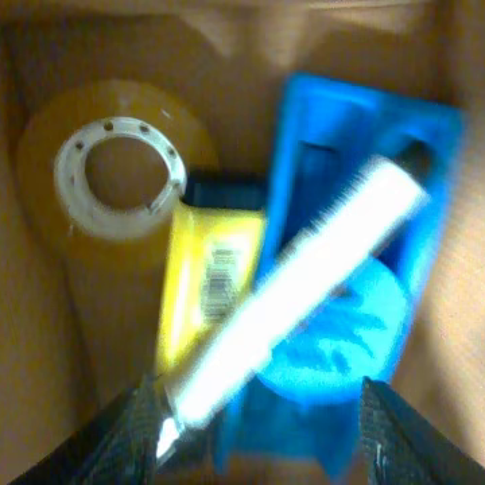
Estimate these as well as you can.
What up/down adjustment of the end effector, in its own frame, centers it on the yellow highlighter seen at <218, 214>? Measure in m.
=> It's 0.030 m up in the gripper's frame.
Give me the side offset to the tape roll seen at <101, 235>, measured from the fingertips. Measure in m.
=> It's 0.048 m left.
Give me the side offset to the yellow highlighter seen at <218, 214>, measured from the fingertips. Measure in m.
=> I'd say 0.011 m left.
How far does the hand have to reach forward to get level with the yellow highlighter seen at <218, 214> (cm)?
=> Looks like 3.4 cm.
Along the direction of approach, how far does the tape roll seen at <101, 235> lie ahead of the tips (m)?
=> Something like 0.048 m.
